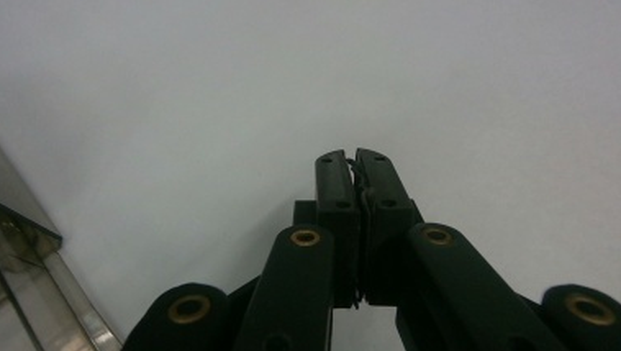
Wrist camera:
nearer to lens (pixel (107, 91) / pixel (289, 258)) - Pixel (289, 258)
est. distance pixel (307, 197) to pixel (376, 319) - 5.2 cm
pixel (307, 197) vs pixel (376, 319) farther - Pixel (307, 197)
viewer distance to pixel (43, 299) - 12.7 cm
